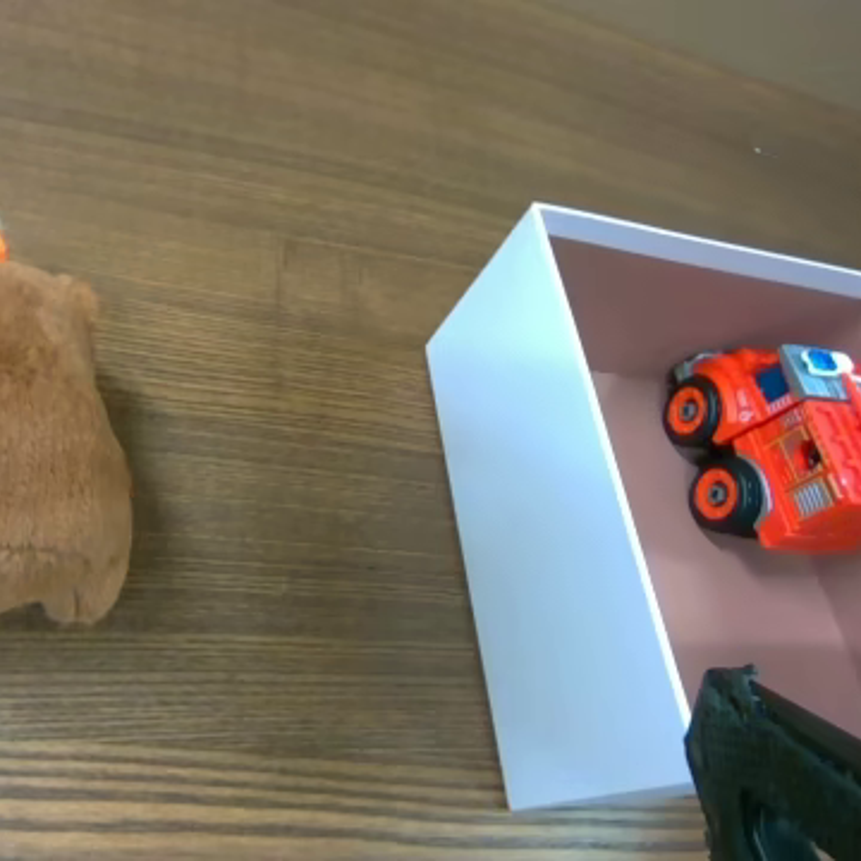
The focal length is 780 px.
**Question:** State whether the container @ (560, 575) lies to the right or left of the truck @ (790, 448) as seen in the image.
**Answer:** Left.

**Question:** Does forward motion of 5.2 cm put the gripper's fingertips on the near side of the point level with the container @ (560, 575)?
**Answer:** Yes.

